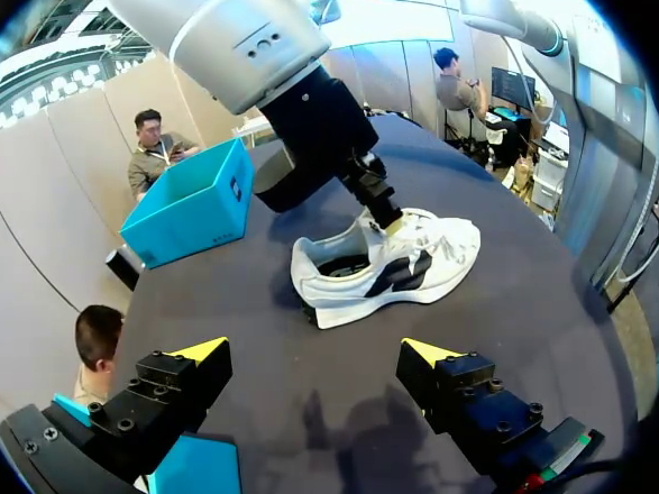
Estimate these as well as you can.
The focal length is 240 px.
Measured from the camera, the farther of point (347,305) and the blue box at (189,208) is the blue box at (189,208).
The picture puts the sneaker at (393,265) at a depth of 0.271 m.
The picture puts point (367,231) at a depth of 0.271 m.
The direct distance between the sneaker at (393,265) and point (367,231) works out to 0.050 m.
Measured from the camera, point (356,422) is 0.216 m away.
